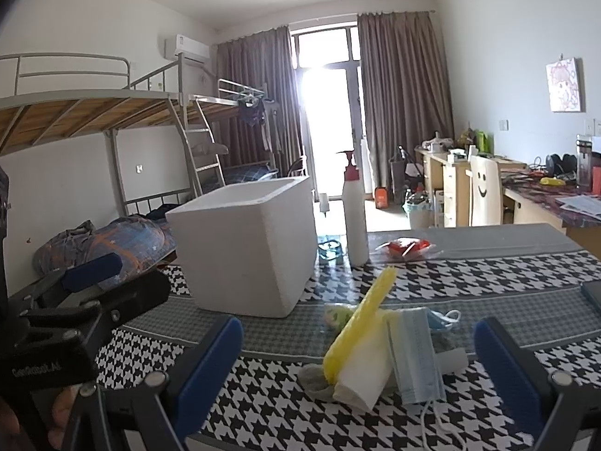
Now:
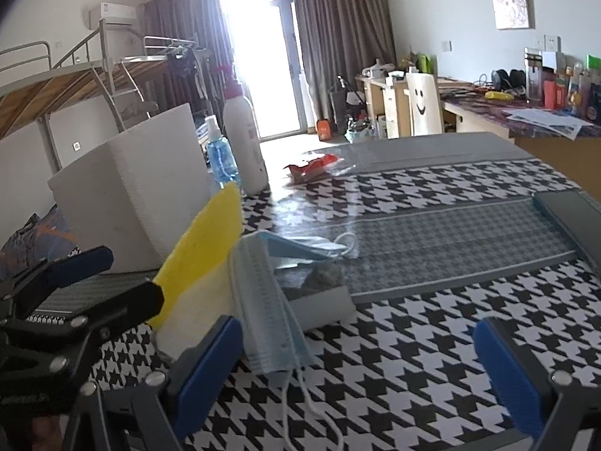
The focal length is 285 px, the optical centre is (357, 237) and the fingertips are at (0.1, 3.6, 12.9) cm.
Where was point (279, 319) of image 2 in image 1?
[429, 367]
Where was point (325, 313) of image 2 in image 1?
[449, 365]
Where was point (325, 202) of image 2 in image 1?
[425, 282]
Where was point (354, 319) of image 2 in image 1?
[464, 371]
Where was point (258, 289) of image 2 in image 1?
[415, 346]
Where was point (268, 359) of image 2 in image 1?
[418, 392]
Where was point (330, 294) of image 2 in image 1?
[453, 353]
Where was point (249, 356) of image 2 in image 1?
[404, 391]
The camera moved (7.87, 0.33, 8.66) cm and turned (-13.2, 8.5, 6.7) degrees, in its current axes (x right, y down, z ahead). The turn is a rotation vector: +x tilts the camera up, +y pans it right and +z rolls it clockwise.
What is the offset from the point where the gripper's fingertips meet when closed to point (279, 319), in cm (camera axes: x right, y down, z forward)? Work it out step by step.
In image 1: (429, 367)
Lens distortion: too large to triangulate
Depth ≈ 14.6 cm
Right of the camera ≈ -4.2 cm
Down from the camera ≈ 4.5 cm
Offset = (right, down, depth) - fingertips = (-4.2, 4.5, 14.6) - (0.1, 3.6, 12.9) = (-4.3, 0.9, 1.7) cm
Would closing now pinch that exact spot? maybe
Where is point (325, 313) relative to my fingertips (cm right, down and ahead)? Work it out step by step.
In image 1: (449, 365)
Lens distortion: too large to triangulate
Depth ≈ 18.4 cm
Right of the camera = (x - centre x) × depth / focal length = (325 - 357) × 18.4 / 285 = -2.1 cm
Down from the camera = (y - centre y) × depth / focal length = (313 - 237) × 18.4 / 285 = 4.9 cm
Offset = (right, down, depth) - fingertips = (-2.1, 4.9, 18.4) - (0.1, 3.6, 12.9) = (-2.2, 1.3, 5.5) cm
Would closing now pinch that exact spot? no
